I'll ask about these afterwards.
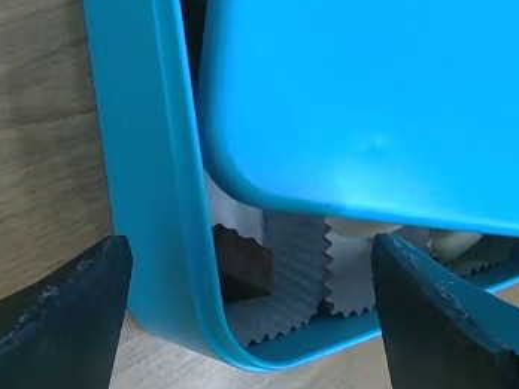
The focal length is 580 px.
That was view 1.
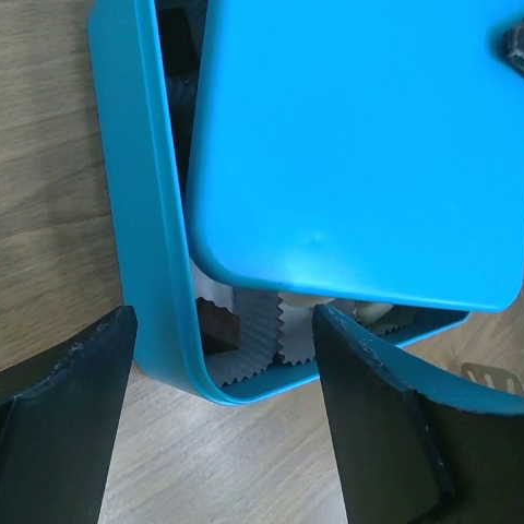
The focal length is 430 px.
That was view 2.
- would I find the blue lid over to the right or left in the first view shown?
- right
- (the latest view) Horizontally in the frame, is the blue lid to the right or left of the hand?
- right
